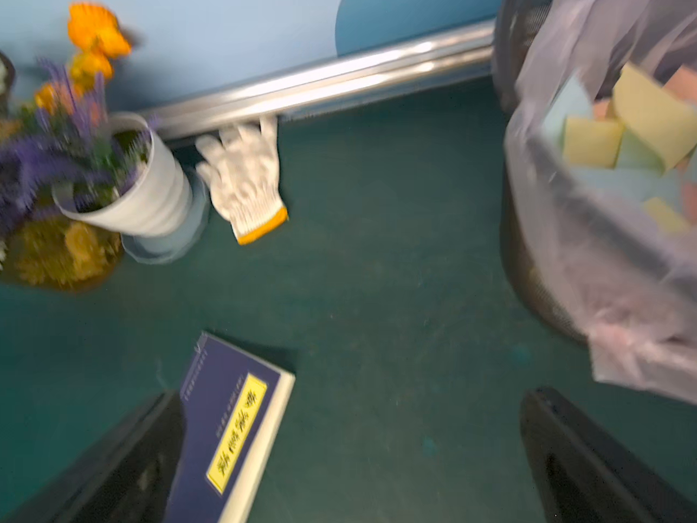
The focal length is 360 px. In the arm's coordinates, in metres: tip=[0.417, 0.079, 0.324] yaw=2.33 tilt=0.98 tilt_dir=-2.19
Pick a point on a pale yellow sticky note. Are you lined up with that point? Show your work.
Pale yellow sticky note: at (668, 124)
Spot straight below the gripper: (437, 425)
Error right in the picture ≈ 0.189 m
Error up in the picture ≈ 0.176 m
Picture right, in the arm's axes = (cos(yaw), sin(yaw)) = (cos(2.33), sin(2.33)) = (-0.688, 0.725)
Picture up, in the arm's axes = (-sin(yaw), cos(yaw)) = (-0.725, -0.688)
Move = error right × picture right + error up × picture up = 0.189 × (-0.688, 0.725) + 0.176 × (-0.725, -0.688) = (-0.258, 0.016) m
New position = tip + move = (0.417, 0.079) + (-0.258, 0.016) = (0.159, 0.095) m
Distance to move = √((-0.258)² + 0.016²) = 0.258 m
Lined up (within 0.02 m)? 0.258 ≥ 0.02, so no
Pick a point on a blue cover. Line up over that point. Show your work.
Blue cover: at (220, 368)
Spot straight below the gripper: (437, 425)
Error right in the picture ≈ -0.242 m
Error up in the picture ≈ 0.053 m
Picture right, in the arm's axes = (cos(yaw), sin(yaw)) = (cos(2.33), sin(2.33)) = (-0.688, 0.725)
Picture up, in the arm's axes = (-sin(yaw), cos(yaw)) = (-0.725, -0.688)
Move = error right × picture right + error up × picture up = -0.242 × (-0.688, 0.725) + 0.053 × (-0.725, -0.688) = (0.128, -0.212) m
New position = tip + move = (0.417, 0.079) + (0.128, -0.212) = (0.545, -0.133) m
Distance to move = √(0.128² + (-0.212)²) = 0.248 m
Lined up to begin with (within 0.02 m)? 0.248 ≥ 0.02, so no
